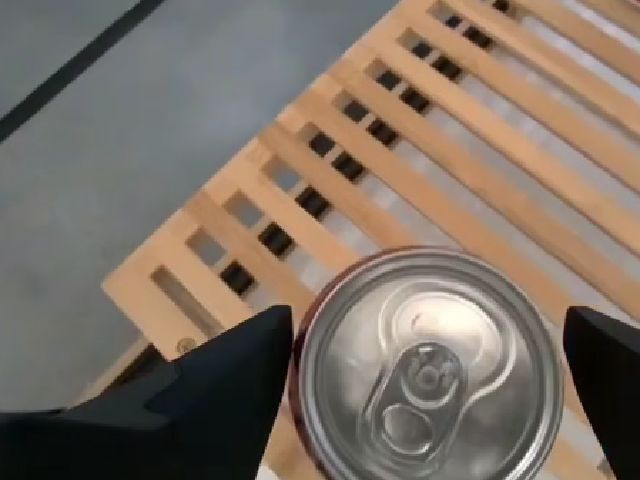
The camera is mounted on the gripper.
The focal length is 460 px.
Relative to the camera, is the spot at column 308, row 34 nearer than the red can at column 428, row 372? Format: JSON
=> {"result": false}
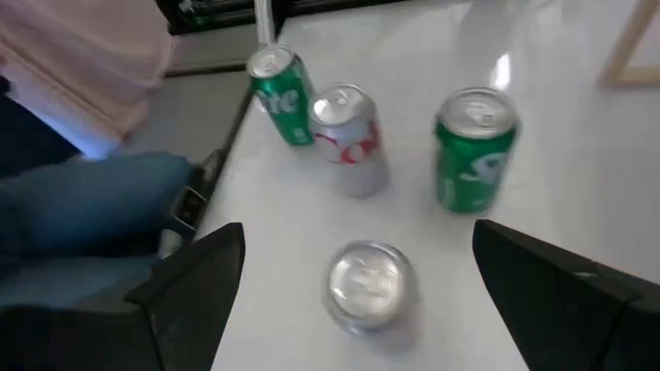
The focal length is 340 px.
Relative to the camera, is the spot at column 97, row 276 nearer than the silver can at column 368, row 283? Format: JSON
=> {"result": false}
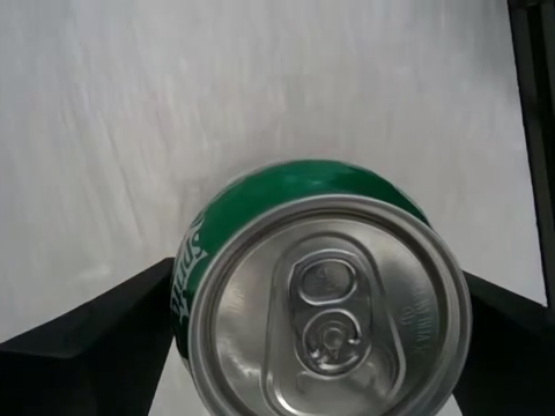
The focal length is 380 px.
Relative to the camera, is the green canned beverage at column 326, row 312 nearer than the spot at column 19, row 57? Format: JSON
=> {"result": true}
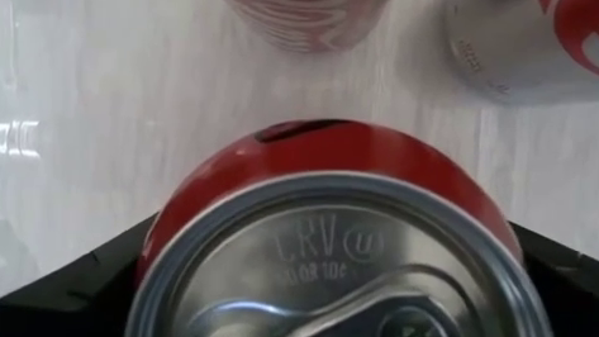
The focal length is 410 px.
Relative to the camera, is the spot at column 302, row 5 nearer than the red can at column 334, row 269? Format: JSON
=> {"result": false}
